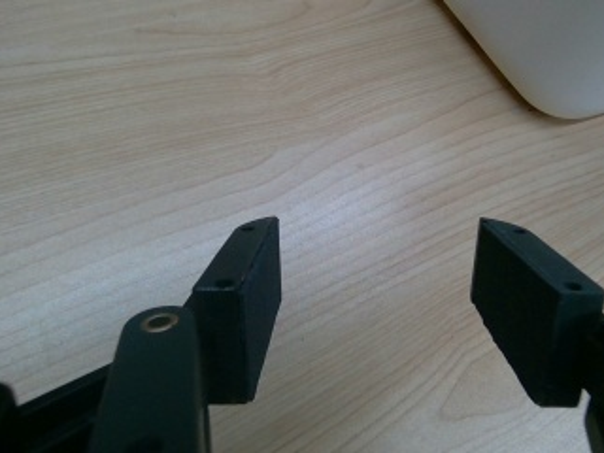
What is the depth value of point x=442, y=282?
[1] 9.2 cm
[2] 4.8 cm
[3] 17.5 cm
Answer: [3] 17.5 cm
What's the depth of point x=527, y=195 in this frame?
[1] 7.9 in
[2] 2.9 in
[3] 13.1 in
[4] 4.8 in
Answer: [1] 7.9 in
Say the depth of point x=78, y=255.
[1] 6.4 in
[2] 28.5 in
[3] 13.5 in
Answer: [1] 6.4 in
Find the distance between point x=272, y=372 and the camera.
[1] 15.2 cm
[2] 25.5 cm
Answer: [1] 15.2 cm
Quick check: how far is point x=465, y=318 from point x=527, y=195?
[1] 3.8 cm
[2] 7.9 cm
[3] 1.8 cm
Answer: [2] 7.9 cm
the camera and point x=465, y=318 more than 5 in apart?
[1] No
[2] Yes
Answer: [2] Yes
